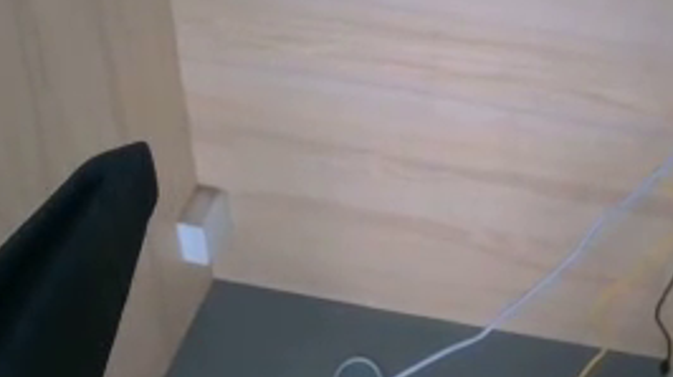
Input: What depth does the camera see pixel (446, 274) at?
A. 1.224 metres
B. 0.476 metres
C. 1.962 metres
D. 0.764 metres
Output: A. 1.224 metres
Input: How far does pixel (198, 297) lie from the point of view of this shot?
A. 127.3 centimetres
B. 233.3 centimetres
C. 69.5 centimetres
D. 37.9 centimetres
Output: A. 127.3 centimetres
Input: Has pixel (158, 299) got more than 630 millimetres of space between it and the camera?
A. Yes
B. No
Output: A. Yes
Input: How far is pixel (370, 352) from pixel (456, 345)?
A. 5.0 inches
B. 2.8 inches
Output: A. 5.0 inches
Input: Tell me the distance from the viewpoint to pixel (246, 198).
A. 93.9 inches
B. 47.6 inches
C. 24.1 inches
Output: B. 47.6 inches
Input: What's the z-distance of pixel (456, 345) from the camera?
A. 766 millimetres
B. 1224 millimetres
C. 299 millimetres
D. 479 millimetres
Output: B. 1224 millimetres
